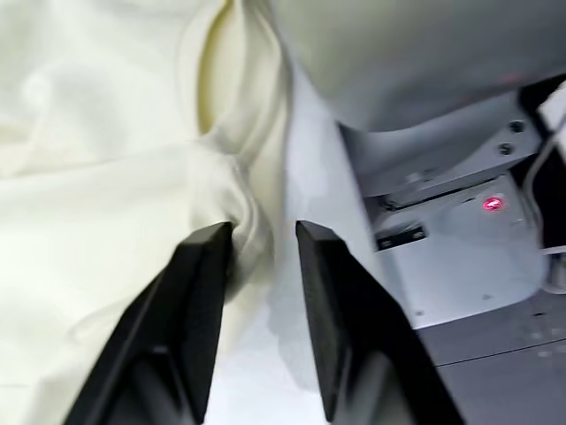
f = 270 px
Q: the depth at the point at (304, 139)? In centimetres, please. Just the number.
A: 14.5
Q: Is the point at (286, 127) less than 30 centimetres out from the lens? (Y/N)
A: Y
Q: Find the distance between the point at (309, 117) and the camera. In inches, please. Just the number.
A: 5.8
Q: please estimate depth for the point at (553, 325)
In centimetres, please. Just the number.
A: 74.2
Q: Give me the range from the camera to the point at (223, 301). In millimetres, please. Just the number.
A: 79
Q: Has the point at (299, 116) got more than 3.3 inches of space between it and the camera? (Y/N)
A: Y
